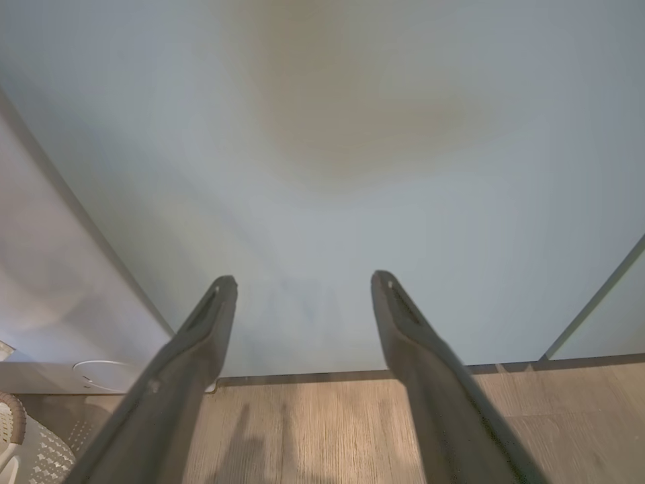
Of the surface at x=376, y=193 and the surface at x=154, y=408, the one farther from the camera is the surface at x=376, y=193.
The Euclidean distance from the surface at x=376, y=193 to the surface at x=166, y=262 measures 17.0 cm.
Comparing the surface at x=22, y=150 with the surface at x=629, y=257, the nearer to the camera is the surface at x=22, y=150.
The range from the camera to the surface at x=393, y=72 is 16.2 cm.
